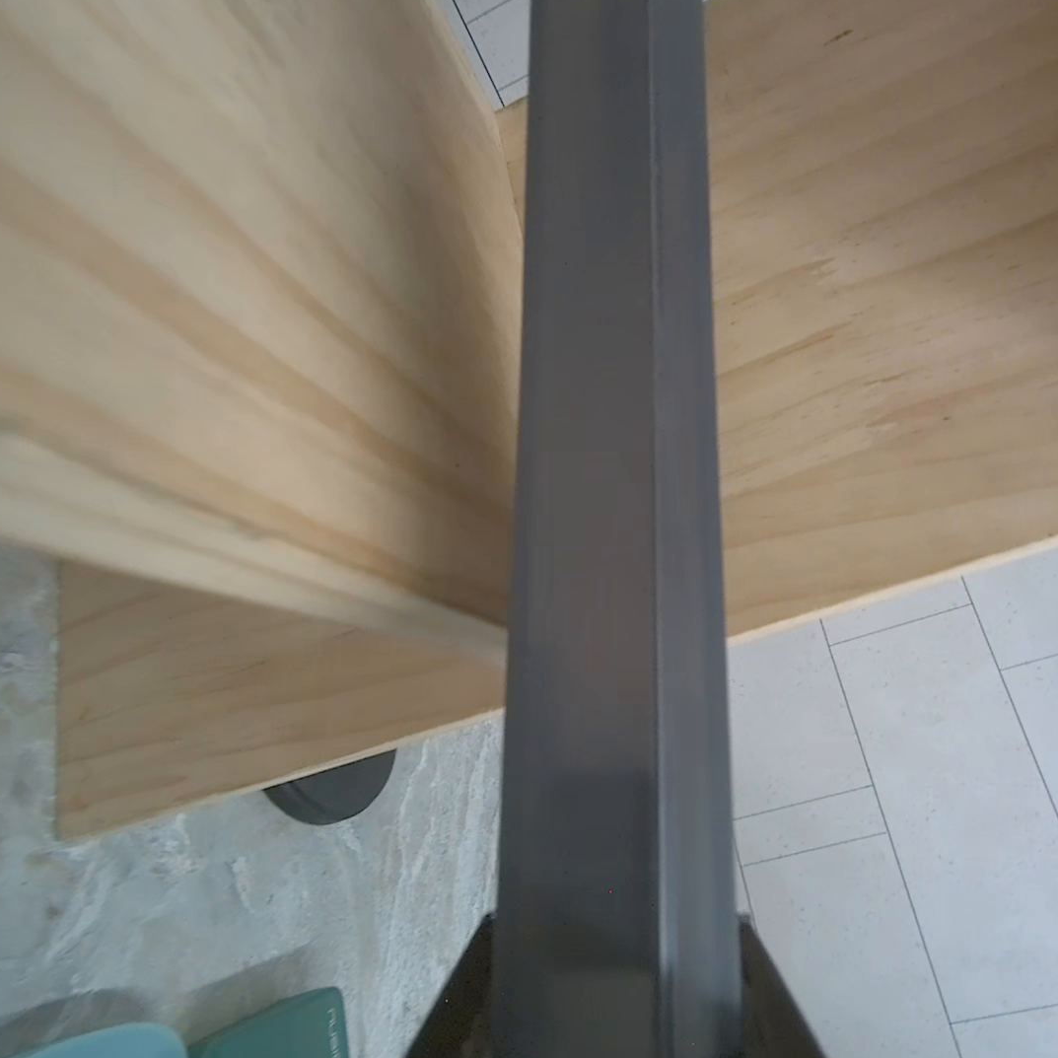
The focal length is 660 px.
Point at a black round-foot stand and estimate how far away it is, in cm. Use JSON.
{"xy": [317, 799], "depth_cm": 33.9}
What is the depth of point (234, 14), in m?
0.085
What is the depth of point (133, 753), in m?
0.231
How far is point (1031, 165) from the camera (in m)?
0.167
